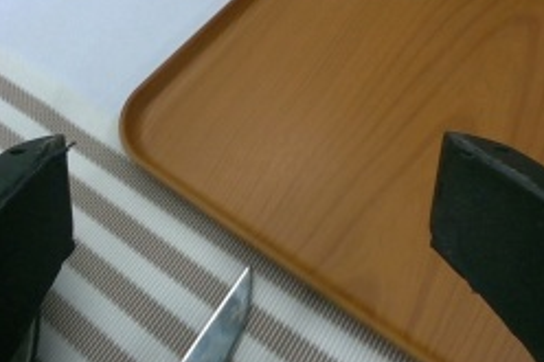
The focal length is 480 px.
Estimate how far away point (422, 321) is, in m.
0.18
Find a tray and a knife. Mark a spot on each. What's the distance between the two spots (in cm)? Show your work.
Tray: pixel (461, 27), depth ≈ 26.8 cm
Knife: pixel (213, 347), depth ≈ 18.2 cm
Gap across the image ≈ 19.9 cm
Depth gap = 26.8 - 18.2 = 8.6 cm
Total distance = sqrt(gap across the image^2 + depth gap^2) = sqrt(19.9^2 + 8.6^2) = 21.7 cm
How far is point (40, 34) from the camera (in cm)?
30.2
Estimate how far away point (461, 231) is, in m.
0.09
